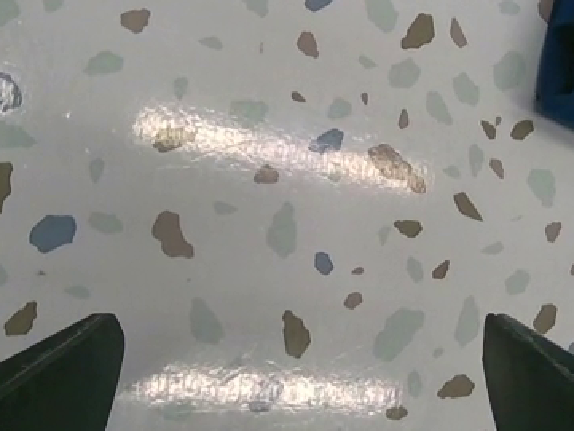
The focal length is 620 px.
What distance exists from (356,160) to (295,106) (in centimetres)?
3.4

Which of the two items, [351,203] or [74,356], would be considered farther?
[351,203]

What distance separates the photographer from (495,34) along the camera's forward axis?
0.915 feet

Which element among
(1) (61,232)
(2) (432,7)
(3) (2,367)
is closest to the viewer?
(3) (2,367)

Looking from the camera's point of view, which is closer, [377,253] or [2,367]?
[2,367]

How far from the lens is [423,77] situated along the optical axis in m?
0.27

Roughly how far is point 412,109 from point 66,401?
0.19m

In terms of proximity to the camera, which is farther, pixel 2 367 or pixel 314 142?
pixel 314 142

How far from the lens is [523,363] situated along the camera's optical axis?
114mm

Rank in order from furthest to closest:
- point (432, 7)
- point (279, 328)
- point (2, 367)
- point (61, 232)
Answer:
1. point (432, 7)
2. point (279, 328)
3. point (61, 232)
4. point (2, 367)

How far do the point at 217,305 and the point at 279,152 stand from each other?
0.211 ft

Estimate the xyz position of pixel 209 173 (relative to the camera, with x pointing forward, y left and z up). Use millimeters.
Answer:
(239, 29, 16)

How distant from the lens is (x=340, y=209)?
256mm

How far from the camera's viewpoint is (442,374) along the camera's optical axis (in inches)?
10.65

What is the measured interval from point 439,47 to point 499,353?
17.6 centimetres

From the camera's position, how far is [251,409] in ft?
0.80

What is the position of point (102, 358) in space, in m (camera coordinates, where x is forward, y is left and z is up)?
(0.138, 0.040, -0.031)

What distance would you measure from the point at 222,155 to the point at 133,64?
0.150 ft

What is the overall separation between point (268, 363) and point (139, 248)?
6.7 cm

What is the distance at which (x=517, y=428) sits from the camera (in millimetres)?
118

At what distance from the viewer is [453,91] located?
0.27 m

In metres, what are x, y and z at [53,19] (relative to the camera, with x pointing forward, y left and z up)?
(0.222, 0.081, 0.068)

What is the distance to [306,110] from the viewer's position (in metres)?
0.25
